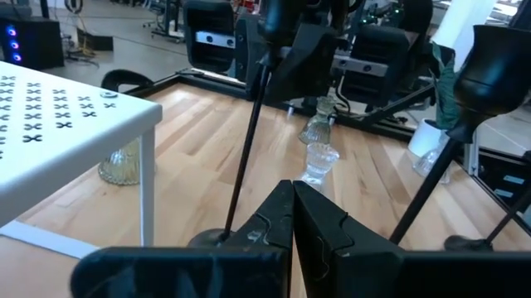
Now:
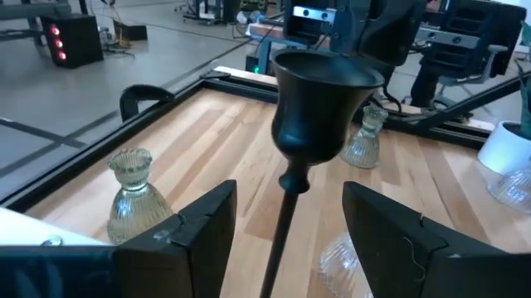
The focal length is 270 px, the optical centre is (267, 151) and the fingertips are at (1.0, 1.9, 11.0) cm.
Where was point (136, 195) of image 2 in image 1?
[129, 151]
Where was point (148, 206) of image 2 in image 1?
[137, 159]
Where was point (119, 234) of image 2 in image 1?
[110, 174]
